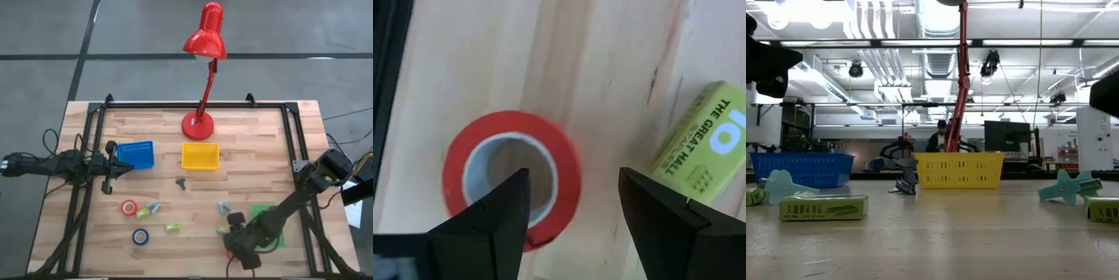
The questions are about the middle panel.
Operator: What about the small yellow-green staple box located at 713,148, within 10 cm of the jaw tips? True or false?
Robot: true
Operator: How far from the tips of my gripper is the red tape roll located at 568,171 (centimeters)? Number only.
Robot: 1.1
